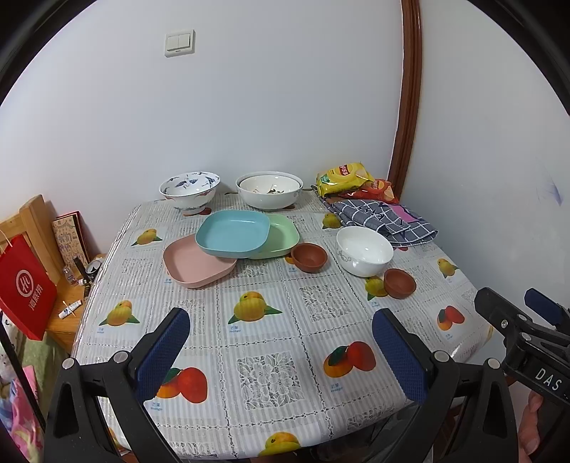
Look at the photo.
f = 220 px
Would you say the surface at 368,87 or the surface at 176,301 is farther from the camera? The surface at 368,87
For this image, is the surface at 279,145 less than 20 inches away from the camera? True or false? False
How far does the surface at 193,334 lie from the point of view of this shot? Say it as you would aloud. Twelve inches
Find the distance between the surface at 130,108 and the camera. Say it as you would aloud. Eighteen inches
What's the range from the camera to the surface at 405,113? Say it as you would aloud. Twenty-five inches
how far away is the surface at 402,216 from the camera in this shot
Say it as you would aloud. Twenty-three inches
